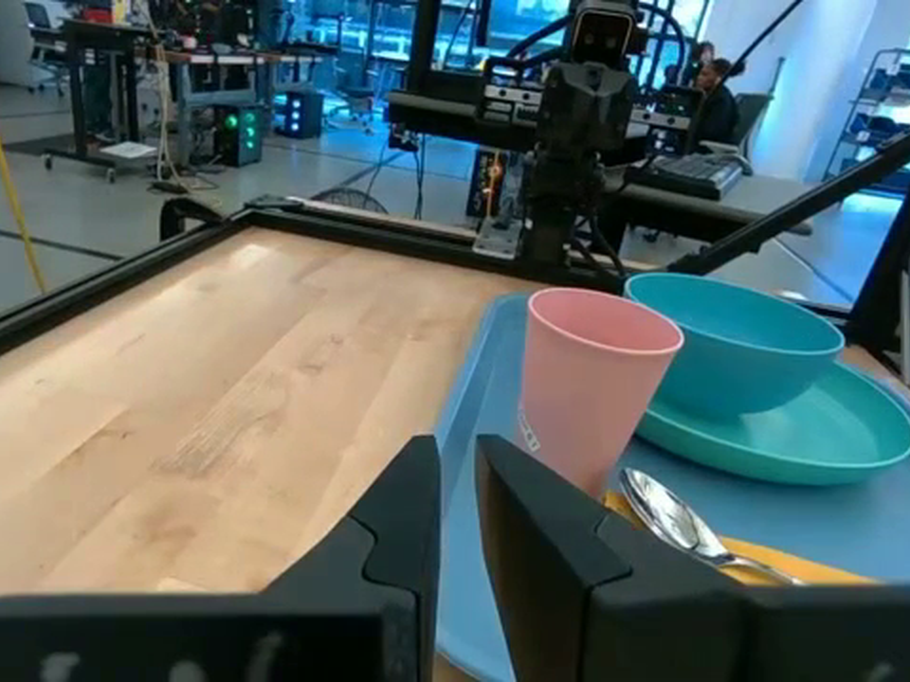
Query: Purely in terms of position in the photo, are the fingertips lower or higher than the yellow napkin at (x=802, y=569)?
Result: In the photo, the fingertips appear higher than the yellow napkin at (x=802, y=569).
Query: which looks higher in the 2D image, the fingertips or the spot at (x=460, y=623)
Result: In the 2D image, the fingertips appear higher than the spot at (x=460, y=623).
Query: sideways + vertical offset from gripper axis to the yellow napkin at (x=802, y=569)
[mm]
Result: The sideways and vertical offset from the gripper's axis to the yellow napkin at (x=802, y=569) is 209 millimeters right and 168 millimeters down.
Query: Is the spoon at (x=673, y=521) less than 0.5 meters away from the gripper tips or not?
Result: Yes.
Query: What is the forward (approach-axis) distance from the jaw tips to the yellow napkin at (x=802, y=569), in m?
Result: Depth-wise, along the approach, the yellow napkin at (x=802, y=569) lies in front of the fingers by 0.170 meters.
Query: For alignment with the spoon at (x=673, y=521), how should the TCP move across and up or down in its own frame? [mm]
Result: Aligning the claw with the spoon at (x=673, y=521) in the end effector's frame takes 137 millimeters right and 141 millimeters down.
